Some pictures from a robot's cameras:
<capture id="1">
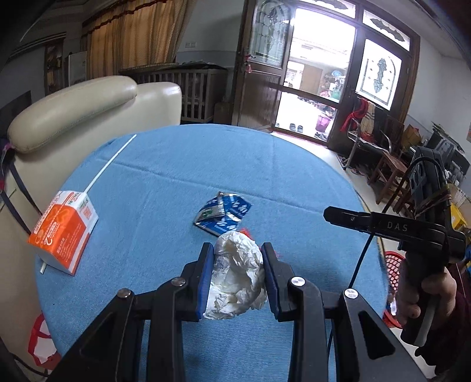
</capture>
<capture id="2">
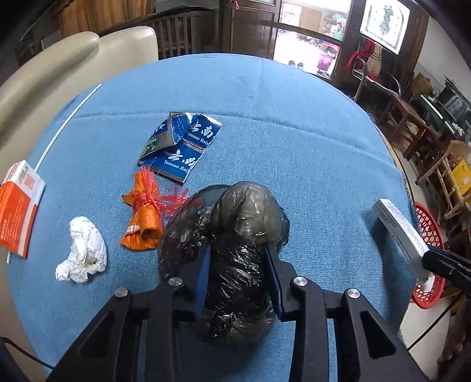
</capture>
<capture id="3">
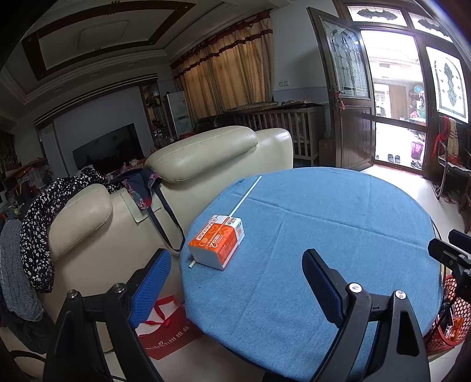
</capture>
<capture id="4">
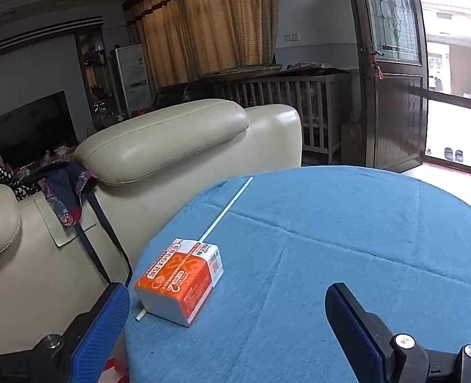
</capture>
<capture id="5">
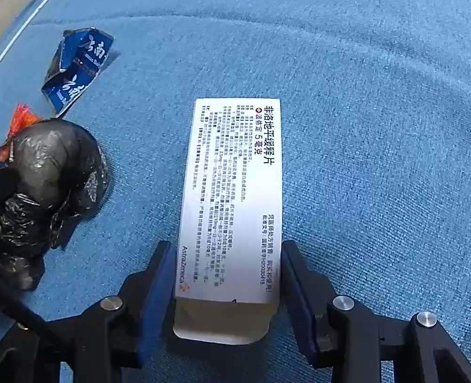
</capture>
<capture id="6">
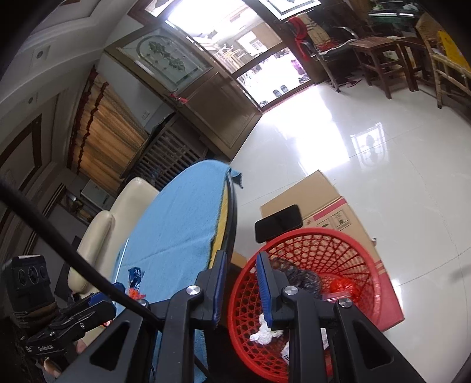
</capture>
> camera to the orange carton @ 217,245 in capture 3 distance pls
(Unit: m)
About 0.405 meters
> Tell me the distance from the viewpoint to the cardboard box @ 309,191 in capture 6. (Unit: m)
About 0.492 meters
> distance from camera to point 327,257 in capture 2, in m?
About 0.151 meters
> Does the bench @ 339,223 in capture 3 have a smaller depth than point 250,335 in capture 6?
No
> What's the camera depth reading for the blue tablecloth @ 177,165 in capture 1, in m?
About 0.453 meters
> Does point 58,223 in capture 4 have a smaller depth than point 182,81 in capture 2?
No
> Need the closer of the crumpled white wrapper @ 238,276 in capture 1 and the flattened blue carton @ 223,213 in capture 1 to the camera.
The crumpled white wrapper
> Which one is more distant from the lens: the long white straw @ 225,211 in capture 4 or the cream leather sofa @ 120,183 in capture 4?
The long white straw
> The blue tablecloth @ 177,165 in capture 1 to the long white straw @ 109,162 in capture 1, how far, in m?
About 0.219 meters
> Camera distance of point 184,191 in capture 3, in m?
About 0.668 meters
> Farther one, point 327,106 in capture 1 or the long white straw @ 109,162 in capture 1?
Point 327,106 in capture 1
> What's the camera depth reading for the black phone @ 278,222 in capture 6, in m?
About 0.502 meters
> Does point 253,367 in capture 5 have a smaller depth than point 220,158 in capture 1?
Yes
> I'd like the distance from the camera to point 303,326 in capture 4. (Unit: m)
About 0.355 meters
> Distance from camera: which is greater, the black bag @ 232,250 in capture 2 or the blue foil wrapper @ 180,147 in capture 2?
The blue foil wrapper
